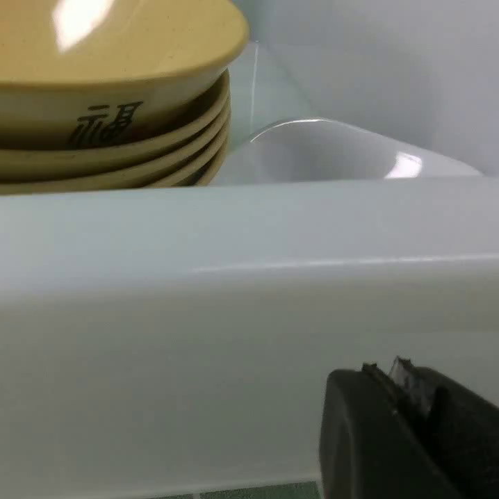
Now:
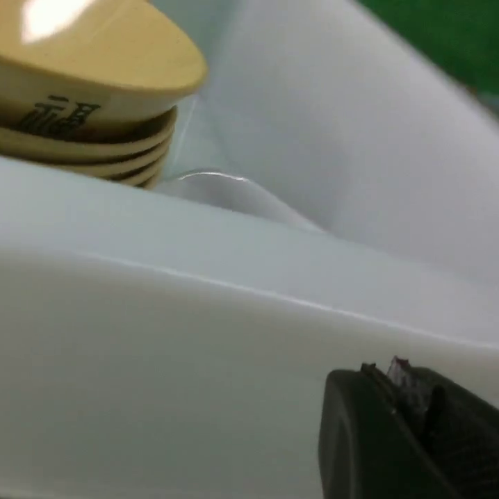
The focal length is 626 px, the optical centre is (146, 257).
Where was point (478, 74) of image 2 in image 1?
out of view
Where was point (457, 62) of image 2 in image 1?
out of view
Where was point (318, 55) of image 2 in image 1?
out of view
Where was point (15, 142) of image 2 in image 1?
[69, 159]
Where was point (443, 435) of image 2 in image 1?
on the gripper
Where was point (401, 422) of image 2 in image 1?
on the gripper
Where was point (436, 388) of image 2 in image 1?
on the gripper
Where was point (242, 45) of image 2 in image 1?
out of view
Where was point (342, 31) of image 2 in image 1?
out of view
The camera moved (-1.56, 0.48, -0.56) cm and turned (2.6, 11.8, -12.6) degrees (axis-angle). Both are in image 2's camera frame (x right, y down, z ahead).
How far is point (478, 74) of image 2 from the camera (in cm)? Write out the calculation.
Match in image 1: out of view, so can't triangulate
Depth by eye ≈ 65.1 cm
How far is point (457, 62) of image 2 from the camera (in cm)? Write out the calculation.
Match in image 1: out of view, so can't triangulate
Depth by eye ≈ 64.5 cm
